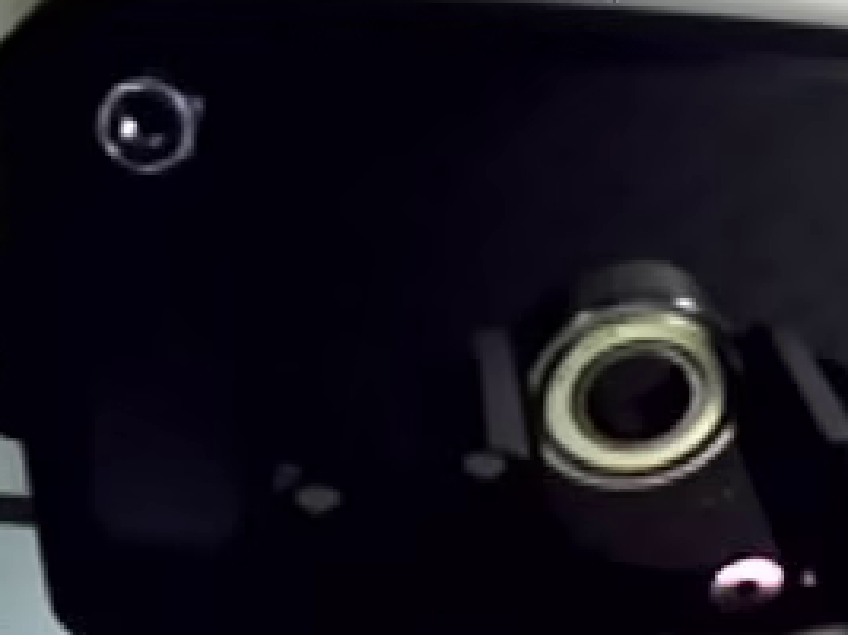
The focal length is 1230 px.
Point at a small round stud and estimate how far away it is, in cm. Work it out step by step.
Location: (150, 125)
Edge pixels: (98, 110), (192, 141)
Apparent span = √((192 - 98)² + (141 - 110)²) = 99 px
True span ≈ 1.8 cm
Distance from the camera = focal length · true span / apparent span = 1230 · 1.8 / 99 = 22.4 cm
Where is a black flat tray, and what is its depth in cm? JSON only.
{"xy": [350, 220], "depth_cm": 22.5}
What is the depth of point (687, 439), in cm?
17.7
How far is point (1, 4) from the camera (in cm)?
21.6
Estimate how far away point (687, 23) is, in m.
0.218
